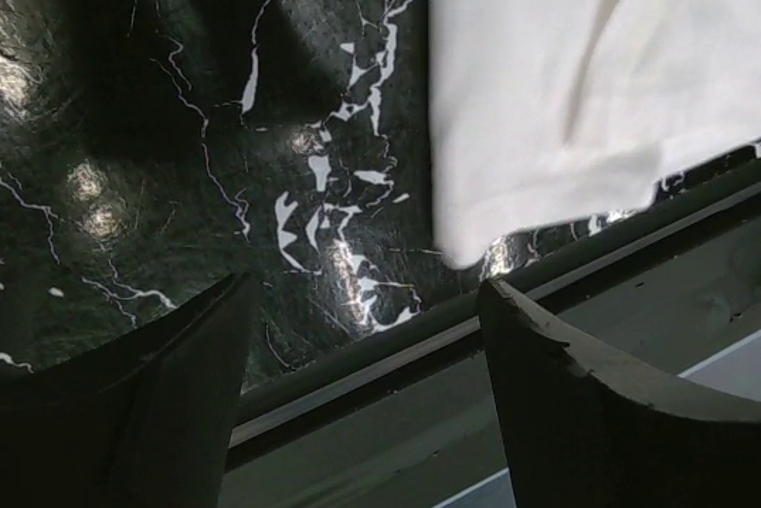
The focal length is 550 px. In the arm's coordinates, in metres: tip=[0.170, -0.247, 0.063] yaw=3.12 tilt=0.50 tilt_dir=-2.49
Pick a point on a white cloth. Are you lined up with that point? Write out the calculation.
White cloth: at (628, 21)
Going straight down, the gripper lands at: (305, 196)
Error right in the picture: about 0.127 m
Error up in the picture: about 0.050 m
Picture right, in the arm's axes = (cos(yaw), sin(yaw)) = (cos(3.12), sin(3.12)) = (-1.000, 0.022)
Picture up, in the arm's axes = (-sin(yaw), cos(yaw)) = (-0.022, -1.000)
Move = error right * picture right + error up * picture up = 0.127 * (-1.000, 0.022) + 0.050 * (-0.022, -1.000) = (-0.128, -0.047) m
Goal = tip + move = (0.170, -0.247) + (-0.128, -0.047) = (0.042, -0.294) m
Distance to move = sqrt((-0.128)^2 + (-0.047)^2) = 0.136 m
Lined up (within 0.02 m)? 0.136 >= 0.02, so no
